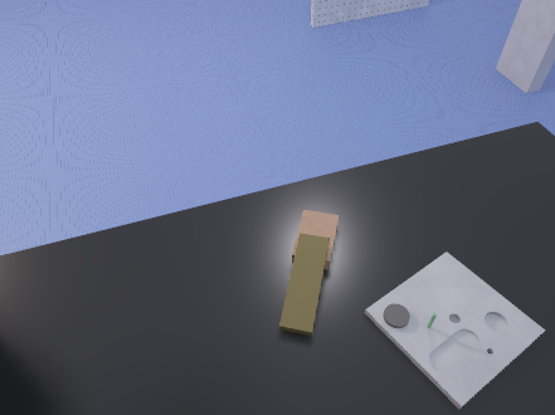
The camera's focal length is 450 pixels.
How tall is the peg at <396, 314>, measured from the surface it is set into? 0.006 m
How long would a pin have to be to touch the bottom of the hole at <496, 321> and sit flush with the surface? 0.006 m
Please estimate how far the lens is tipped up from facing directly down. 43°
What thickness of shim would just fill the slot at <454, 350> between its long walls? 0.030 m
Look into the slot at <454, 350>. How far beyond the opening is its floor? 0.004 m
